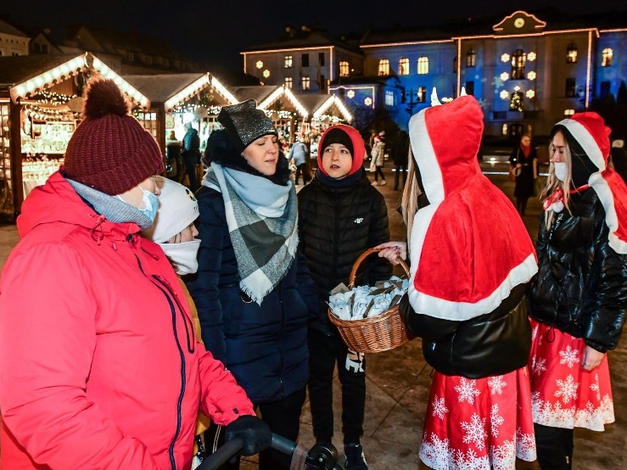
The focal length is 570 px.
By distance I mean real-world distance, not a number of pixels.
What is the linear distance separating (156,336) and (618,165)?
357 inches

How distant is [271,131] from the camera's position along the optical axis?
2.82 m

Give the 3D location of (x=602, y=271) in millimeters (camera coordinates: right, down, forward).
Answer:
(1425, 177, 2757)

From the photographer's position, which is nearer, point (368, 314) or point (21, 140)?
point (368, 314)

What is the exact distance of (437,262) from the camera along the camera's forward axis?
209 cm

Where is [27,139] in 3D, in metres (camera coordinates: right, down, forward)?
(-6.27, -2.10, 12.56)

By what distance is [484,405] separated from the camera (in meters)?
2.28

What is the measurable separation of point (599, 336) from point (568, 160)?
940 millimetres

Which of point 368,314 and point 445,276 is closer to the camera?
point 445,276

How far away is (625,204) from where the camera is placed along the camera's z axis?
2.80 meters

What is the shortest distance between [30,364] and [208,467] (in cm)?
48

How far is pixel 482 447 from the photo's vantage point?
2273 mm

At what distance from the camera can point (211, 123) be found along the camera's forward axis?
61.8ft

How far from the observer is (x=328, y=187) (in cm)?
347

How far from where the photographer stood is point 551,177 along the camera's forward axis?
126 inches

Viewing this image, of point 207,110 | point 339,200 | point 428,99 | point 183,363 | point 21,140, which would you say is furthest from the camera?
point 428,99

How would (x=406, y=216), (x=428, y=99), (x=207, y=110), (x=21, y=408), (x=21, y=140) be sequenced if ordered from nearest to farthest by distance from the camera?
(x=21, y=408), (x=406, y=216), (x=21, y=140), (x=207, y=110), (x=428, y=99)

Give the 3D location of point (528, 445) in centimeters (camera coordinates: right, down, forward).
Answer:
(94, 92, 245)

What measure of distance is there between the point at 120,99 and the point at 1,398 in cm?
89

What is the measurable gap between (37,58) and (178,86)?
12.7 ft

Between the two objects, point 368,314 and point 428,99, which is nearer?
point 368,314

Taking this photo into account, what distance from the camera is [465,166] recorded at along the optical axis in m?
2.17

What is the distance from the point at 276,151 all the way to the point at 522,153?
10341 millimetres
